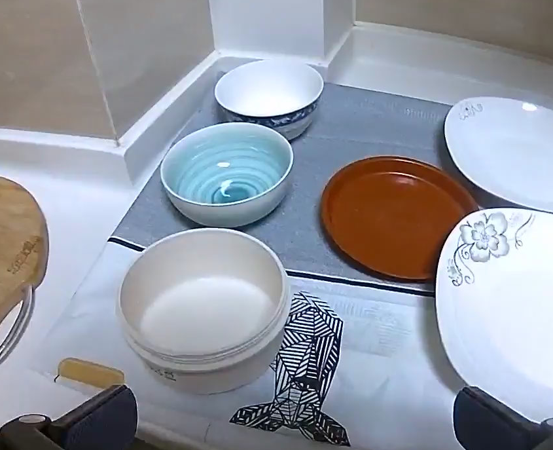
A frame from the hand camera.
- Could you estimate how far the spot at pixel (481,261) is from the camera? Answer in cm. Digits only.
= 37.8
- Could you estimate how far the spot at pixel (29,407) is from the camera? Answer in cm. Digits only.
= 31.8
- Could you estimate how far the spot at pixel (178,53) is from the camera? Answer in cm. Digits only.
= 52.6
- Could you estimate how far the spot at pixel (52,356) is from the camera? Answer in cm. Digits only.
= 35.0
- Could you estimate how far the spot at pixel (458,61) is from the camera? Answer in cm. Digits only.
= 62.6
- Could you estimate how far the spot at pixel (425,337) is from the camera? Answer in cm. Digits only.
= 34.4
